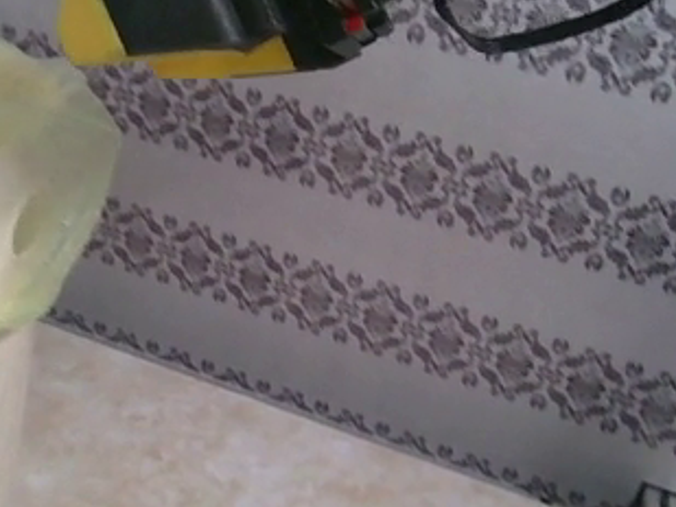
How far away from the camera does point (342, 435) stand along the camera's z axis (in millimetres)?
709

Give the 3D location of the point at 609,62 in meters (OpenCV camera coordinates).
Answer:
(0.188, -0.133, 0.640)

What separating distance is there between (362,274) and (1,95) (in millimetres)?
375

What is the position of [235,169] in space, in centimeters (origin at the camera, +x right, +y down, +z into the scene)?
(-9.0, -7.2, 74.9)

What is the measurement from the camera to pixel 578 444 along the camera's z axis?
741mm

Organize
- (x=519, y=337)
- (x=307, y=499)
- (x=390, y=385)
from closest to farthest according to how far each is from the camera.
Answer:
(x=307, y=499) < (x=519, y=337) < (x=390, y=385)

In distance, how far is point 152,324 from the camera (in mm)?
829

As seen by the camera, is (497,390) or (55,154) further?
(497,390)

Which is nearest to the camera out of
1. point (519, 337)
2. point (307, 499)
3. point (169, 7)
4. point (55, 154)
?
point (169, 7)

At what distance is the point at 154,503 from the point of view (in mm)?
583

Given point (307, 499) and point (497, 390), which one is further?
point (497, 390)

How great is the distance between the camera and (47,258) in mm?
356

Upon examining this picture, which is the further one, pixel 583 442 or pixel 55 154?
pixel 583 442

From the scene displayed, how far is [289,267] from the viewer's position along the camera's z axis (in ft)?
2.507

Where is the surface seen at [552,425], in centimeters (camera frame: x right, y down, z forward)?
(18.0, 14.6, 74.1)

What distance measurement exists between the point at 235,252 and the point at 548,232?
0.268 meters

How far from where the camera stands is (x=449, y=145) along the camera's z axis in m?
0.689

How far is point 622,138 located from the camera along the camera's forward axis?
654 mm

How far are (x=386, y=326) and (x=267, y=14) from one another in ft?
1.712

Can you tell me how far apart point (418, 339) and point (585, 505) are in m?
0.206

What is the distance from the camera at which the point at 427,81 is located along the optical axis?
67.9 cm

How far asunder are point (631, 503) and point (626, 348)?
0.145m

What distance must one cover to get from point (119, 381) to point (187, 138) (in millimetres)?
218
